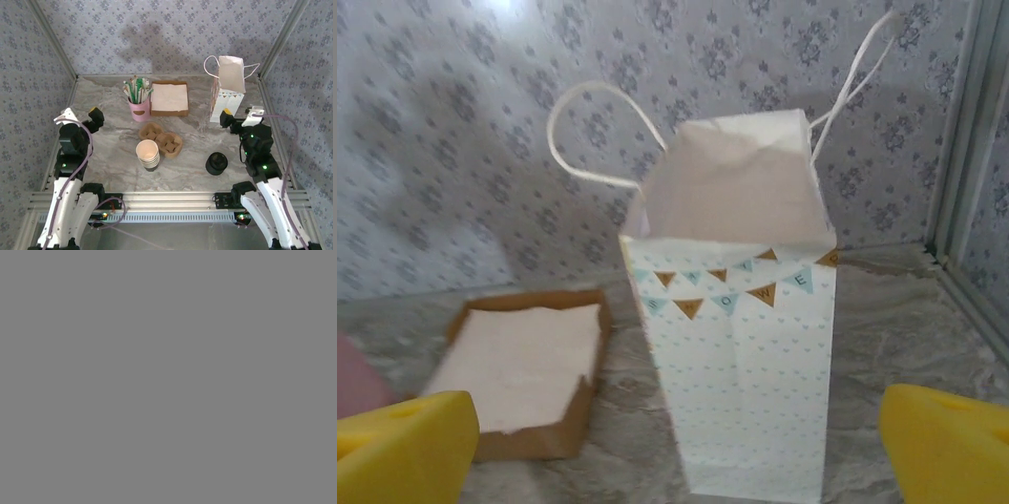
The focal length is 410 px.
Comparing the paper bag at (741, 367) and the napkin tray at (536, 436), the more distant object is the napkin tray.
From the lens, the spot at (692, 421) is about 12 inches away.
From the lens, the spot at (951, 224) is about 23 inches away.
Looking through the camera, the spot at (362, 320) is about 27 inches away.
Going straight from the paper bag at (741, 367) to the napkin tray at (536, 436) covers 9 inches.
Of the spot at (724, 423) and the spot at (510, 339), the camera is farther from the spot at (510, 339).
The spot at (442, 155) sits 24 inches from the camera.
